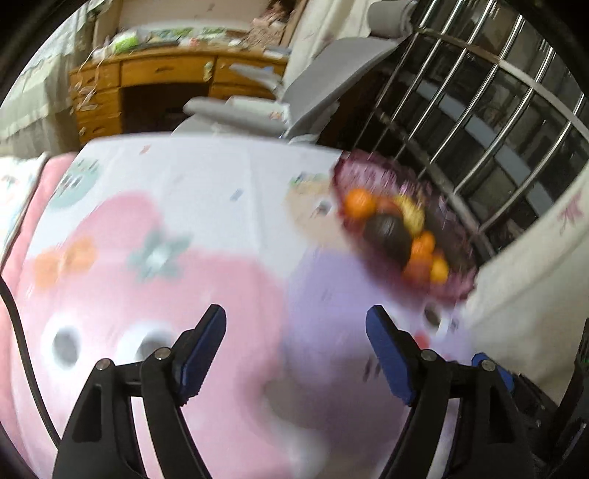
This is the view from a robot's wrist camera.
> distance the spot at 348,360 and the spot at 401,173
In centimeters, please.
33.4
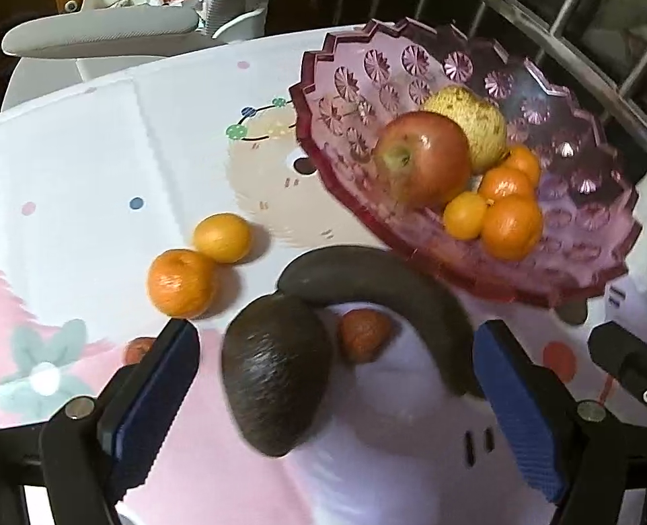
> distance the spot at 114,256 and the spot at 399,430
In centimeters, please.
20.6
